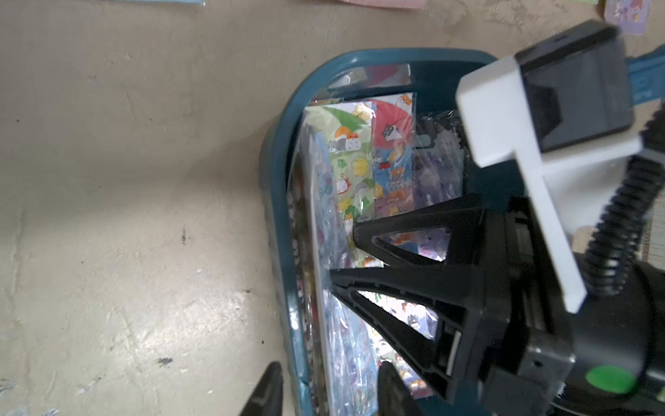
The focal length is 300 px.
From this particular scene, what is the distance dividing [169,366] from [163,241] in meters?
0.067

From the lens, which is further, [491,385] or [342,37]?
[342,37]

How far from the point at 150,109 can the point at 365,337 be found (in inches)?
6.74

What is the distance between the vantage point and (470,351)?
127 millimetres

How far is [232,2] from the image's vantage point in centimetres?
15.4

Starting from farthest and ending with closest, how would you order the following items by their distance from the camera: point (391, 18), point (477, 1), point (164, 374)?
point (477, 1) > point (391, 18) > point (164, 374)

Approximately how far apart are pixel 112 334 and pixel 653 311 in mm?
249

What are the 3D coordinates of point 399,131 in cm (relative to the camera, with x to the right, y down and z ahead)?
(4.3, -4.7, 19.2)

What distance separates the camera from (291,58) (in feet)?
0.564

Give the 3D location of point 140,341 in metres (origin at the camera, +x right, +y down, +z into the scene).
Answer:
(-0.101, 0.066, 0.158)

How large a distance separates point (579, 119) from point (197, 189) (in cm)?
16.5

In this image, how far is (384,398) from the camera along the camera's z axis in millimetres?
79

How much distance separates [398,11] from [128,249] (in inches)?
8.35

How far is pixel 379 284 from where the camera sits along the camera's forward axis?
153mm

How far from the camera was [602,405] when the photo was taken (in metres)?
0.132

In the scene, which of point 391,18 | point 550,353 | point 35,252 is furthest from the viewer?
point 391,18

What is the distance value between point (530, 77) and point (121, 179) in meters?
0.174

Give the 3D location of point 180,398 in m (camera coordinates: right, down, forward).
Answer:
(-0.087, 0.102, 0.171)

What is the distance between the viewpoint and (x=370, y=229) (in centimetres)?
18.4

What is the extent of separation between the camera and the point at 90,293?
0.145 m

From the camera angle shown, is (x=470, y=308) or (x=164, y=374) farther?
(x=164, y=374)

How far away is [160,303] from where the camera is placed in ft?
0.523

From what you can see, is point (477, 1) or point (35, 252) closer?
point (35, 252)
